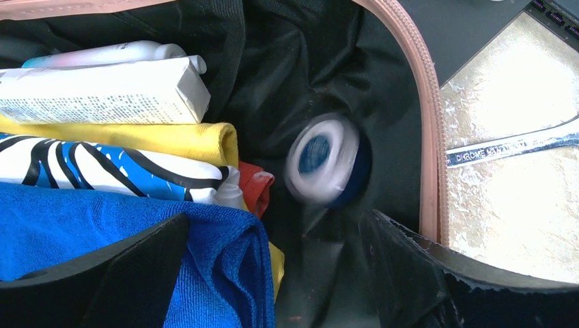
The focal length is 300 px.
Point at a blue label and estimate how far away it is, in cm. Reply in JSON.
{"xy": [316, 149], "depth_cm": 22.0}
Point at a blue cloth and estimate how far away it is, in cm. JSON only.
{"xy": [59, 223], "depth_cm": 18.4}
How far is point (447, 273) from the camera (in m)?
0.07
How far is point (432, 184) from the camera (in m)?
0.11
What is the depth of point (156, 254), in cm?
10.9
